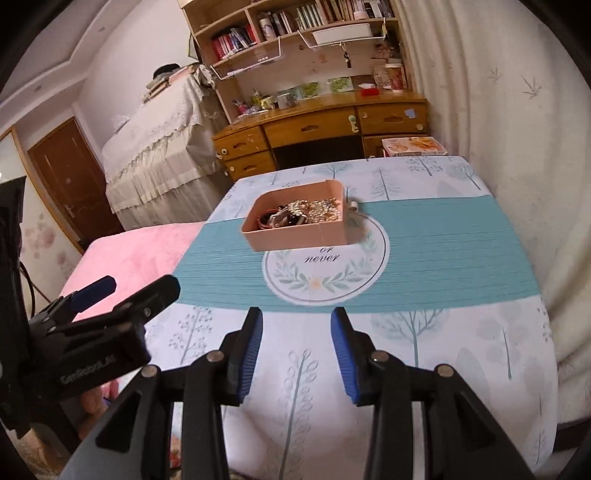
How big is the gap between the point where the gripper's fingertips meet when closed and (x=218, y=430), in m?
0.086

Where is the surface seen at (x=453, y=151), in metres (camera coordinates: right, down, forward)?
(0.654, -0.427, 0.698)

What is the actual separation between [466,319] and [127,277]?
1.061 meters

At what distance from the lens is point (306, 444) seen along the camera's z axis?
171 millimetres

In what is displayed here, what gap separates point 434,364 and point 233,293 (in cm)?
30.1

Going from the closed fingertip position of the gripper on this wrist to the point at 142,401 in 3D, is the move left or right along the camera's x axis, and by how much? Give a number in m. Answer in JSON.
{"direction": "left", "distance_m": 0.052}

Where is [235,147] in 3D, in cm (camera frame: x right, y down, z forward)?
(-35.1, -61.8, 117.7)

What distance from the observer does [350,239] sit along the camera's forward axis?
1.159 ft

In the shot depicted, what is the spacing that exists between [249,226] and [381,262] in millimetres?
238

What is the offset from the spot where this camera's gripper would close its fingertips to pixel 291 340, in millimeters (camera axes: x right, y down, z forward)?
(-7, 70, 136)

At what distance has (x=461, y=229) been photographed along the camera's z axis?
0.959ft

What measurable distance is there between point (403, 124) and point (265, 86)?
1036 millimetres

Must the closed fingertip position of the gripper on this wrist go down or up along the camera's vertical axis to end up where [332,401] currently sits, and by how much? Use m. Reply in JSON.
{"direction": "down", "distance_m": 0.118}

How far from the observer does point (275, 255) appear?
1.245ft

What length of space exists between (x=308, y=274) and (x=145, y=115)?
1823 mm

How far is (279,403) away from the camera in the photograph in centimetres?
21.2

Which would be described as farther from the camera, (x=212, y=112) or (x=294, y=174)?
(x=212, y=112)

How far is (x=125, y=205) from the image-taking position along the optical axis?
1670 mm

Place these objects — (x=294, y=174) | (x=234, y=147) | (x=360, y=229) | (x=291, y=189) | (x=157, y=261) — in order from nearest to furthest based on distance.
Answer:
1. (x=360, y=229)
2. (x=291, y=189)
3. (x=294, y=174)
4. (x=157, y=261)
5. (x=234, y=147)

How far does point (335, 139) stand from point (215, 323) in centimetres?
104.0

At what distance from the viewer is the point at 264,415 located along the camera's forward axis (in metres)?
0.204

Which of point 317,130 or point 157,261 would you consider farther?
point 317,130

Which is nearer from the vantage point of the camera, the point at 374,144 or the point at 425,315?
the point at 425,315

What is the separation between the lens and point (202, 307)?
346 mm

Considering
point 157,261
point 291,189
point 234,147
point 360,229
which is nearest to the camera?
point 360,229

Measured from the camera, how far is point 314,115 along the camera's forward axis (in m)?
0.945

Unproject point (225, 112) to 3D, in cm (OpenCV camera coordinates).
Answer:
(-47.2, -95.1, 124.4)
